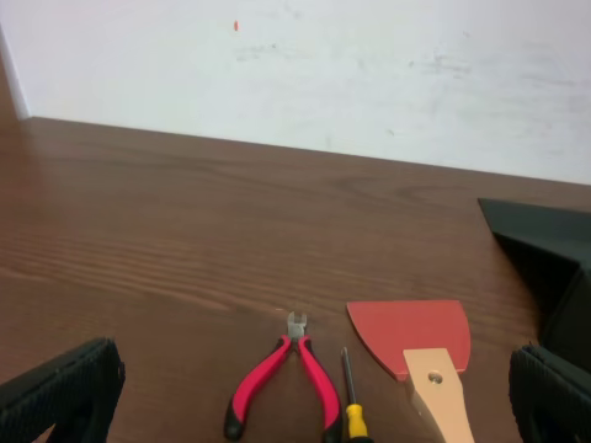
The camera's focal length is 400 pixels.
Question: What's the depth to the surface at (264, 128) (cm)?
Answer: Around 62.8 cm.

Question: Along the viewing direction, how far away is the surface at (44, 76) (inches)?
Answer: The camera is 26.5 in from the surface at (44, 76).

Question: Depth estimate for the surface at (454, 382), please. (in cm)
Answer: Approximately 26.3 cm.

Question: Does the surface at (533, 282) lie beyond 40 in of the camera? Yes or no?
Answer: no

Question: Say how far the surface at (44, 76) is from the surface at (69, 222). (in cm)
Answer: Somewhere around 37.4 cm.

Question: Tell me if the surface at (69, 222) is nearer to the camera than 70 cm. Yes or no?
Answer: yes

